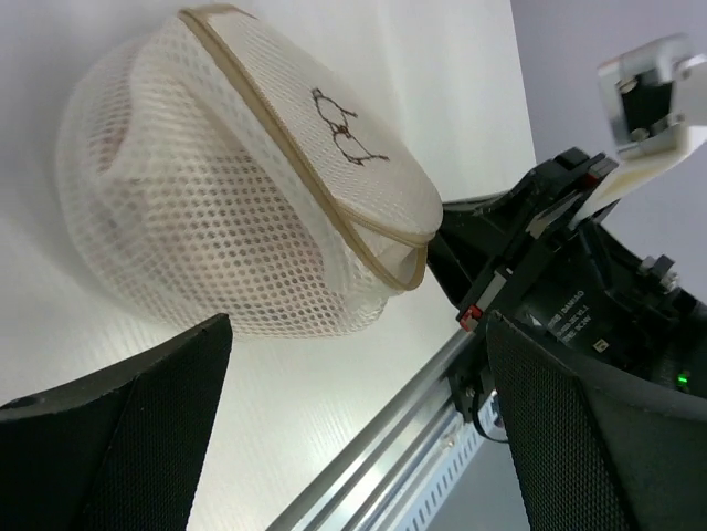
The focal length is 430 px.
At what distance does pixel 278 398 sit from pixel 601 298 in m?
0.201

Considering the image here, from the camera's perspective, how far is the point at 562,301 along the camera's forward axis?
0.684ft

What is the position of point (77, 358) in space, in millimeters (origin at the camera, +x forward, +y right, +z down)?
(201, -132, 43)

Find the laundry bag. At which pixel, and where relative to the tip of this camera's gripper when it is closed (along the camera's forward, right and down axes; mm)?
(222, 188), offset (16, -51, -49)

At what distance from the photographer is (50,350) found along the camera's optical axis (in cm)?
19.3

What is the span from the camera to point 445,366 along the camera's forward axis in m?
0.437

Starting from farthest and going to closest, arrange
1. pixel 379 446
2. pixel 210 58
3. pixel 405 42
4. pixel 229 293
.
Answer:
pixel 405 42, pixel 379 446, pixel 229 293, pixel 210 58

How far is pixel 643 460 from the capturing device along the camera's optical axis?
0.065 metres

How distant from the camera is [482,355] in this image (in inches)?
18.68

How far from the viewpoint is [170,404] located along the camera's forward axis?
0.336 ft

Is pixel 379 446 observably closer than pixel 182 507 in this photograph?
No

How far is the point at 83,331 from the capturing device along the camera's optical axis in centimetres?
20.3

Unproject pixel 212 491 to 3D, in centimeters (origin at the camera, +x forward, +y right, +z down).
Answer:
(25.2, -8.6, 13.1)

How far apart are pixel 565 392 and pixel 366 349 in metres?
0.267

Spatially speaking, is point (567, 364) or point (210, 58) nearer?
point (567, 364)

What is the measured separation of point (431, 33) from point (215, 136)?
1.110 feet

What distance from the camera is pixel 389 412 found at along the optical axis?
0.373m

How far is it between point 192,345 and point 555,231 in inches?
6.24

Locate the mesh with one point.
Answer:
(145, 211)
